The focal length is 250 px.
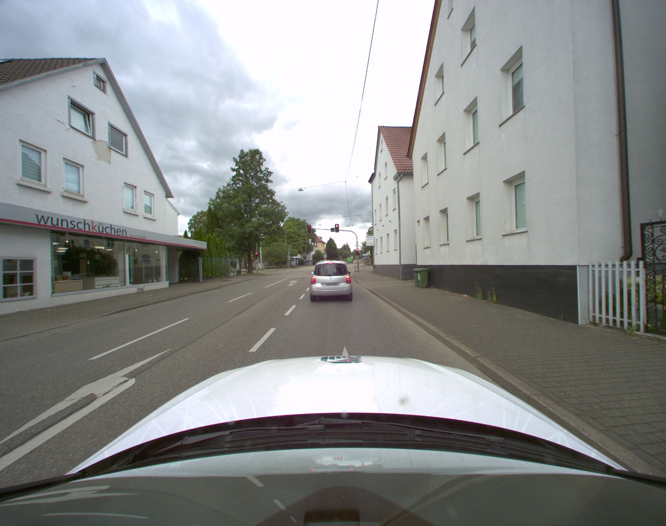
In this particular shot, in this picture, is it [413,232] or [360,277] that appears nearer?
[413,232]

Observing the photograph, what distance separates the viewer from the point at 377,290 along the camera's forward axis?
1172cm

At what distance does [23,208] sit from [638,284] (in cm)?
1622

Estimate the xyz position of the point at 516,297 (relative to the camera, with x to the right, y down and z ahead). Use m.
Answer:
(4.68, 0.94, 6.52)

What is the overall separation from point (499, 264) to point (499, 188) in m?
2.11

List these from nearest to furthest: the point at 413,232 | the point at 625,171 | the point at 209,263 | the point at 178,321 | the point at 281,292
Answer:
the point at 625,171 → the point at 178,321 → the point at 281,292 → the point at 413,232 → the point at 209,263

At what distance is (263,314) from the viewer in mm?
7409

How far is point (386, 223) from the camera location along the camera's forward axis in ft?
67.7

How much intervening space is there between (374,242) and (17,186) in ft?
74.9

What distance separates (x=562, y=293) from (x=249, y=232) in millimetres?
30117

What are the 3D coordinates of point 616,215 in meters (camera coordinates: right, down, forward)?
(5.55, -0.90, 4.96)

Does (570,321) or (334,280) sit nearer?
(570,321)

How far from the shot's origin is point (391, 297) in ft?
31.2

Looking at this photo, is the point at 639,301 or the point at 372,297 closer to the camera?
the point at 639,301

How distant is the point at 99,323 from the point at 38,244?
527 cm

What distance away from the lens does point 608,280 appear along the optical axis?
187 inches

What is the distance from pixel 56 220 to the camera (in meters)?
9.52

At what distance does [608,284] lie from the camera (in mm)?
4572

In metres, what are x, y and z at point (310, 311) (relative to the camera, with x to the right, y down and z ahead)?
(-0.85, 1.51, 7.69)

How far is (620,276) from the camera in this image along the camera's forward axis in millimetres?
4391

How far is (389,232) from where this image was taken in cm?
1985

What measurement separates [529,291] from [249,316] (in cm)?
730

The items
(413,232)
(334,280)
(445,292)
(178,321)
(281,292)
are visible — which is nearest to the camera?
(178,321)
